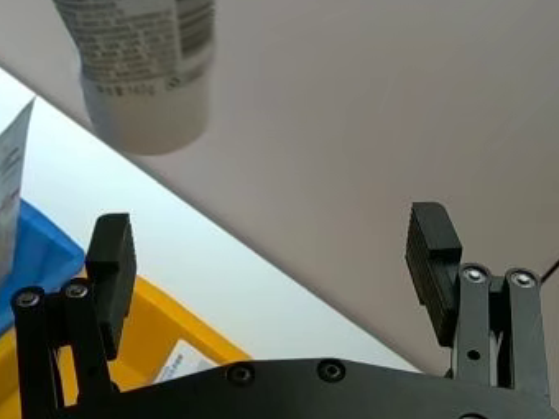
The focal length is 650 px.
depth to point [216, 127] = 58.2 cm.
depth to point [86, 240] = 53.2 cm.
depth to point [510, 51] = 45.2 cm.
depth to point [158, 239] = 57.2 cm.
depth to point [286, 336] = 56.5 cm.
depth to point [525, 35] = 44.3 cm.
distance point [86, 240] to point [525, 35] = 37.1 cm.
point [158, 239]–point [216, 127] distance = 11.2 cm.
